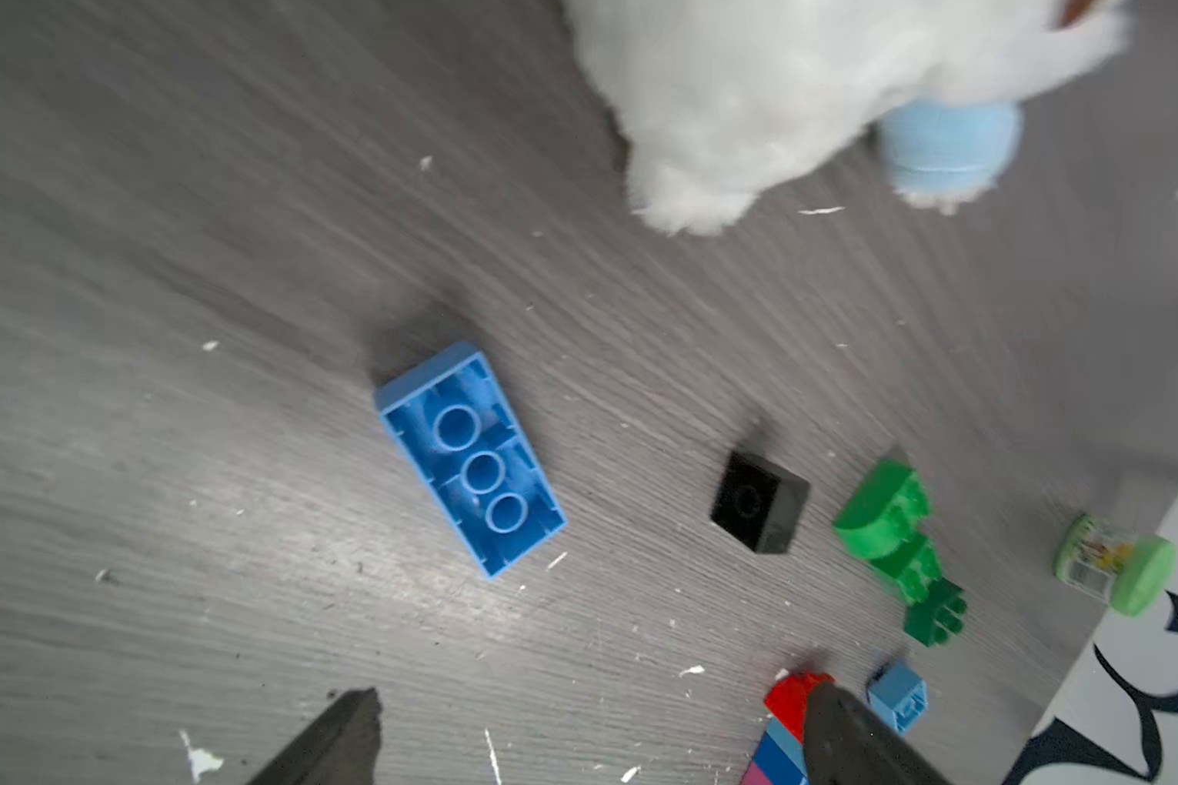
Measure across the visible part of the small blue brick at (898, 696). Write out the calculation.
Physical size ≈ 3.8 cm
Edge pixels: (879, 677), (919, 716)
Size in the image = √((919 − 879)² + (716 − 677)²) = 56 px
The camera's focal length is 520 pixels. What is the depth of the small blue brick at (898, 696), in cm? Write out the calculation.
Distance = focal length × physical size / size in the image = 520 × 3.8 / 56 = 35.3 cm
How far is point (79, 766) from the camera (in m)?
0.15
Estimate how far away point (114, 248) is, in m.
0.12
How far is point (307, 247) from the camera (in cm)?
13.8
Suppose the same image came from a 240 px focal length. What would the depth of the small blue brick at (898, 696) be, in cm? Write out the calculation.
Distance = focal length × physical size / size in the image = 240 × 3.8 / 56 = 16.3 cm
